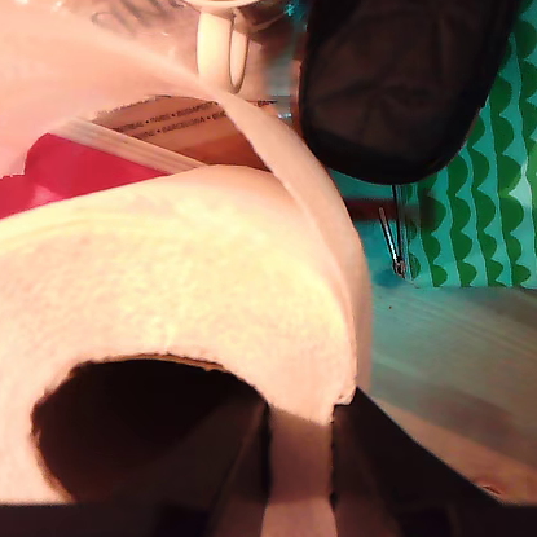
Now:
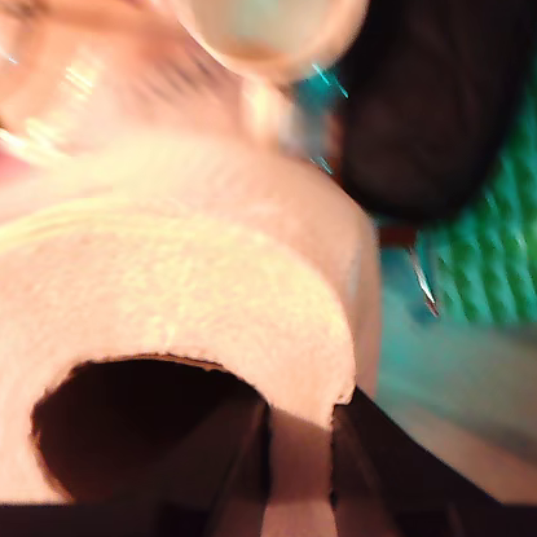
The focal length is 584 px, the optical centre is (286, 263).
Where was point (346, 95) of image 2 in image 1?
[305, 27]
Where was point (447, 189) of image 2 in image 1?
[417, 143]
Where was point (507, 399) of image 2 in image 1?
[474, 367]
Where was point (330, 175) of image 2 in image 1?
[290, 123]
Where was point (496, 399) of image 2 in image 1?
[462, 367]
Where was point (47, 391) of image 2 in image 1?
moved
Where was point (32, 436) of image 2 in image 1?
moved
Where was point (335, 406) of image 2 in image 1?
on the gripper
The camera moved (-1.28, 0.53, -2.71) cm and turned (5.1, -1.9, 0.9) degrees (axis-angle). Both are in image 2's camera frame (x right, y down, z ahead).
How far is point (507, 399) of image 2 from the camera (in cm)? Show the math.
In image 1: (474, 367)
Lens distortion: small
With the camera's turn undone = (474, 367) rotated by (-5.1, 1.9, -0.9) degrees = (502, 420)
Parallax in y = 420 - 399 = 21 px
Pixels from centre = 420 - 263 = 157 px
Depth = (focal length × move down - pixels from centre × move ahead) / parallax = (584 × 0.53 - 157 × (-2.71)) / 21 = (309.52 - (-425.47)) / 21 = 734.99 / 21 = 35.0 cm
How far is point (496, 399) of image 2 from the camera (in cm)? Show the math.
In image 1: (462, 367)
Lens distortion: small
With the camera's turn undone = (462, 367) rotated by (-5.1, 1.9, -0.9) degrees = (489, 420)
Parallax in y = 420 - 399 = 21 px
Pixels from centre = 420 - 263 = 157 px
Depth = (focal length × move down - pixels from centre × move ahead) / parallax = (584 × 0.53 - 157 × (-2.71)) / 21 = (309.52 - (-425.47)) / 21 = 734.99 / 21 = 35.0 cm
